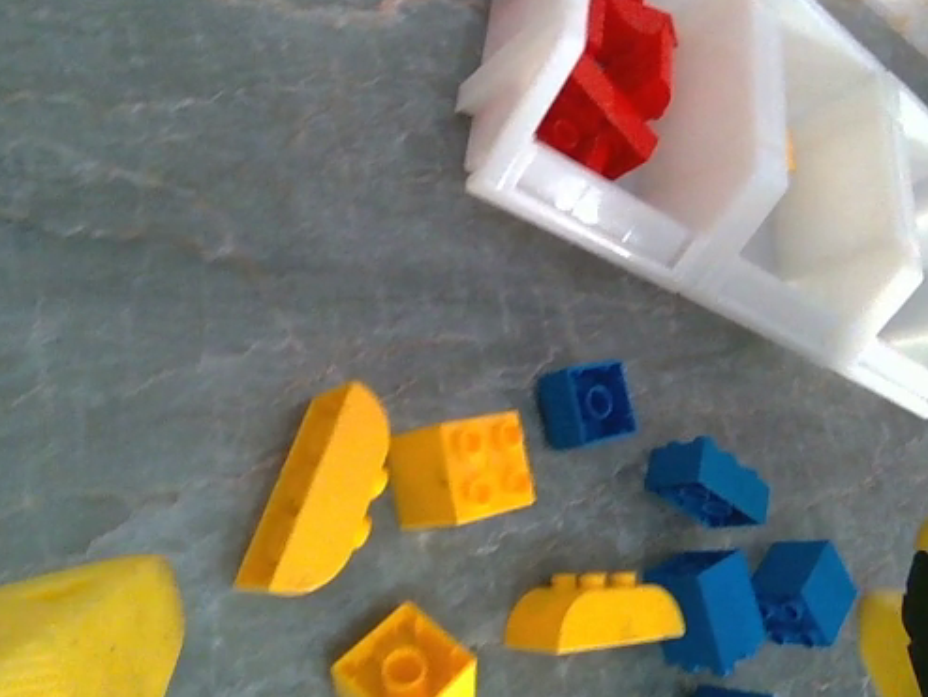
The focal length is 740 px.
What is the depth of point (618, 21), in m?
0.366
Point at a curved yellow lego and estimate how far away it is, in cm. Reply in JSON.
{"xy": [585, 613], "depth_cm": 25.7}
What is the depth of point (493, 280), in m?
0.313
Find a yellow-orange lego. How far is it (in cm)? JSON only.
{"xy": [406, 681], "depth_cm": 22.5}
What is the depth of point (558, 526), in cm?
30.0
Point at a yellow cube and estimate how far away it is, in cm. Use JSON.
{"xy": [459, 472], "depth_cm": 23.3}
